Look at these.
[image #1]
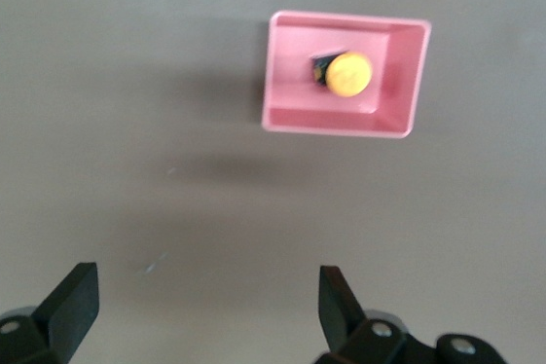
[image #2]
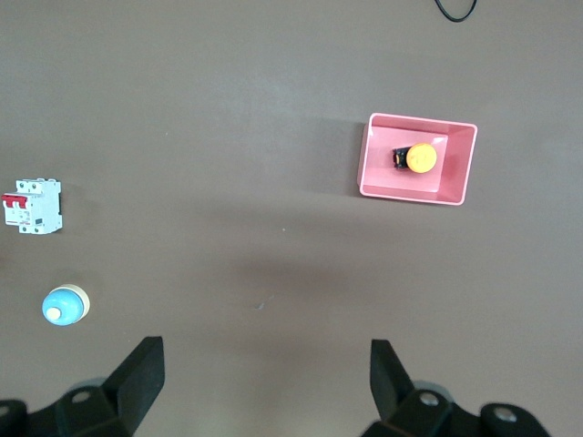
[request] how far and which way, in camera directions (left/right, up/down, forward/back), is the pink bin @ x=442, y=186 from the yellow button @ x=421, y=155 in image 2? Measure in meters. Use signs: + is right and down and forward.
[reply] 0.059, 0.033, 0.078
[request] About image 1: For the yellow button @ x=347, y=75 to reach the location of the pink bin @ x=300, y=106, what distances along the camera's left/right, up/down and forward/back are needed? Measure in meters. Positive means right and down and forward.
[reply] -0.028, 0.021, 0.090
